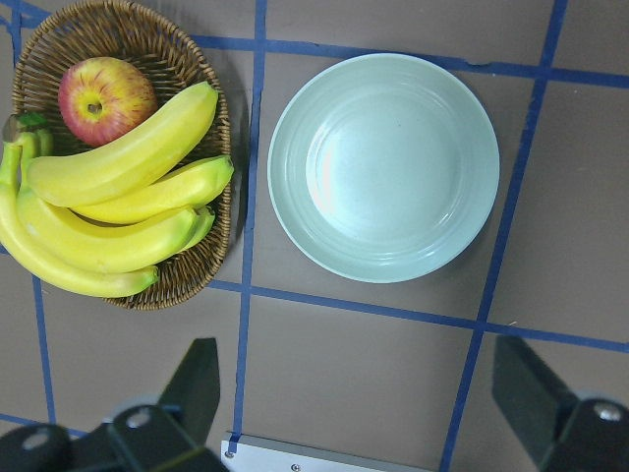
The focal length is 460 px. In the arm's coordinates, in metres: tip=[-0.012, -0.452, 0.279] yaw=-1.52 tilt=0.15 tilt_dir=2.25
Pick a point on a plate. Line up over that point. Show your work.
Plate: at (383, 169)
Spot straight below the gripper: (378, 189)
Offset right in the image ~ 0.004 m
Offset up in the image ~ 0.018 m
Image right, in the arm's axes = (cos(yaw), sin(yaw)) = (cos(-1.52), sin(-1.52)) = (0.051, -0.999)
Image up, in the arm's axes = (-sin(yaw), cos(yaw)) = (0.999, 0.051)
Move = offset right * image right + offset up * image up = 0.004 * (0.051, -0.999) + 0.018 * (0.999, 0.051) = (0.018, -0.003) m
New position = tip + move = (-0.012, -0.452) + (0.018, -0.003) = (0.006, -0.455) m
Distance to move = sqrt(0.018**2 + (-0.003)**2) = 0.018 m
Already lined up (within 0.02 m)? 0.018 < 0.02, so yes
